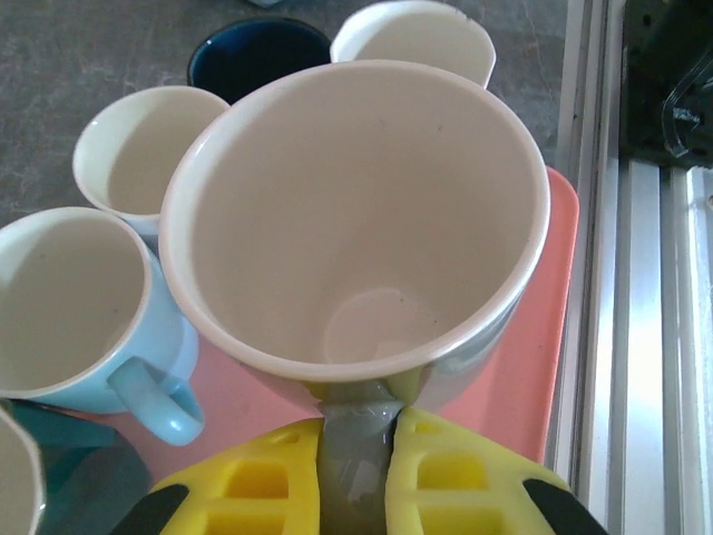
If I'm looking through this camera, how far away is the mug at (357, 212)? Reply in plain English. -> The depth of the mug at (357, 212) is 133 millimetres.
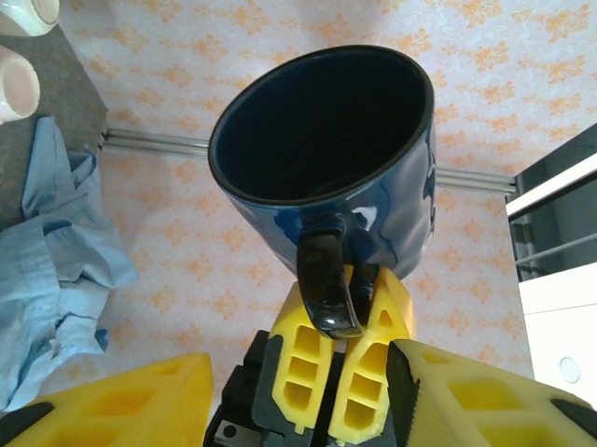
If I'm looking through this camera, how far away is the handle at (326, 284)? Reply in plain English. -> The depth of the handle at (326, 284) is 112 millimetres.
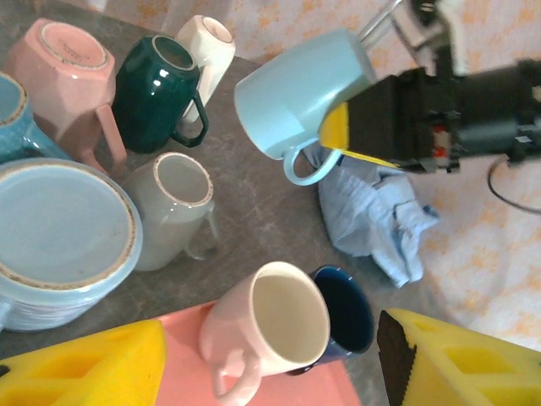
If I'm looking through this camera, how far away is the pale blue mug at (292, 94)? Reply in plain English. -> The depth of the pale blue mug at (292, 94) is 261 millimetres.
